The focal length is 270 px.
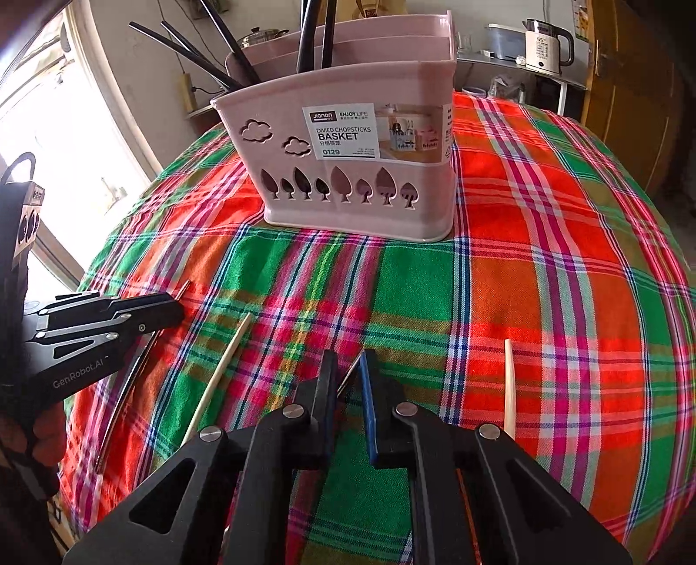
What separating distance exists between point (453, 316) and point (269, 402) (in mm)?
104

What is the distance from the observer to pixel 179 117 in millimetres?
947

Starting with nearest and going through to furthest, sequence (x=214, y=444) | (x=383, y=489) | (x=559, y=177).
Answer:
1. (x=214, y=444)
2. (x=383, y=489)
3. (x=559, y=177)

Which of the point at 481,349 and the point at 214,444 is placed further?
the point at 481,349

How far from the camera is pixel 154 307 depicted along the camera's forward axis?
5.65 inches

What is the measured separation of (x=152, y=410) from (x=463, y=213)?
25.0cm

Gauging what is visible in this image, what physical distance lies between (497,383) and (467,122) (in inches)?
12.26

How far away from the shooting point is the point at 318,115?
11.7cm

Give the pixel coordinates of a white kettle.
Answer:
[543, 47]

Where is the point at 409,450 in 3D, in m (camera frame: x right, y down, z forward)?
(0.018, 0.046, 0.066)

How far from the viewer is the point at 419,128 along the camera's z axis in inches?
4.20

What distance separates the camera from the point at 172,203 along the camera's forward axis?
27.2cm

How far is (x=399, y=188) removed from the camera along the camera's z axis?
0.471 feet

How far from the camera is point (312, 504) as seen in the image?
0.302 feet

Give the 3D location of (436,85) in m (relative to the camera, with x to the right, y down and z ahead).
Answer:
(0.039, -0.090, 0.086)

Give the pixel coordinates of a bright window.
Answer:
(52, 130)

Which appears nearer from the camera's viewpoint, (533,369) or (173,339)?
(533,369)

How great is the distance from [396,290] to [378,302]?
12 mm

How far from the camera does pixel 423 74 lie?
0.268ft

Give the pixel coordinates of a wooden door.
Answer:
(630, 65)

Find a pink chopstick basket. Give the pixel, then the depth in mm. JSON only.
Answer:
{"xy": [360, 208], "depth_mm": 167}
